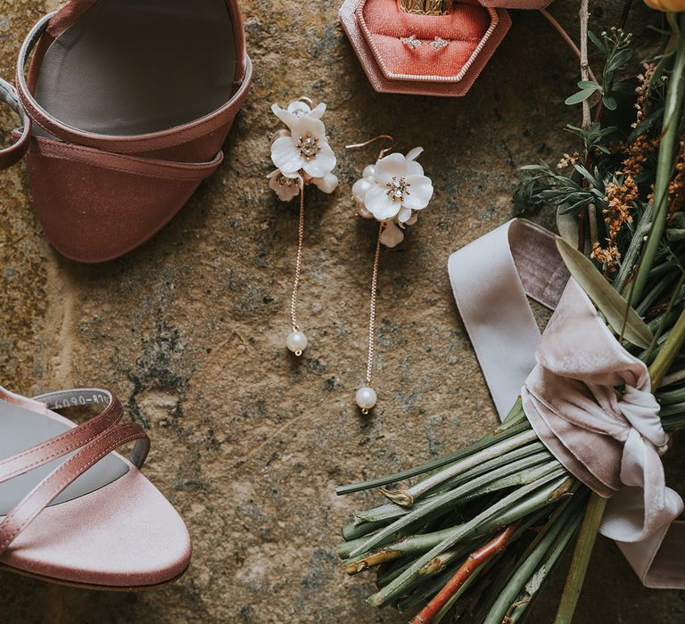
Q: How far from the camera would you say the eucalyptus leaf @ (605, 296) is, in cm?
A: Estimated at 33.8 cm.
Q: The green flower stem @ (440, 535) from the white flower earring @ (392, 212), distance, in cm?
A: I'd say 11.7 cm.
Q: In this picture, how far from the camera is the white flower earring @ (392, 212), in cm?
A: Depth: 37.9 cm.
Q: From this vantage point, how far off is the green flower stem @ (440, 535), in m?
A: Looks like 0.350 m.
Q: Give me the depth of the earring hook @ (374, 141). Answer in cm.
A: The earring hook @ (374, 141) sits about 39.8 cm away.
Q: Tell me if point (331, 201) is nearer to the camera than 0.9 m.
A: yes
